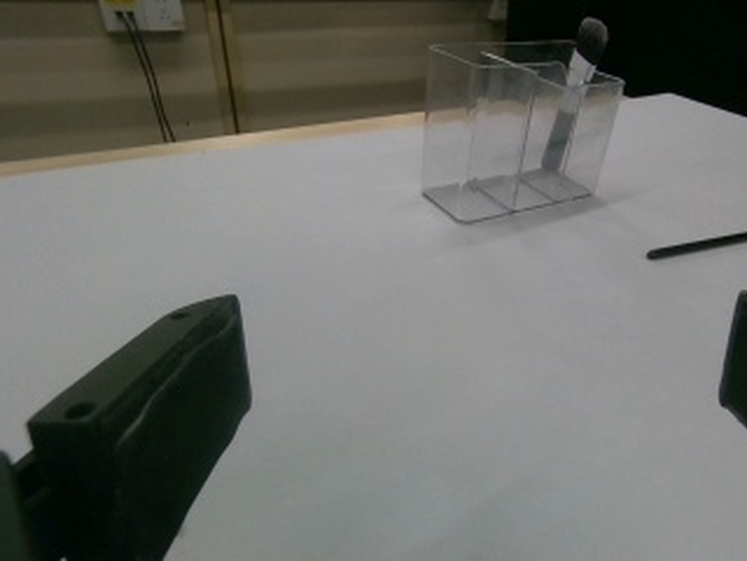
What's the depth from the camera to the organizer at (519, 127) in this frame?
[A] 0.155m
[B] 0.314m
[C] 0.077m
[B]
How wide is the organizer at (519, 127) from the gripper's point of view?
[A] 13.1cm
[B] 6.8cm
[A]
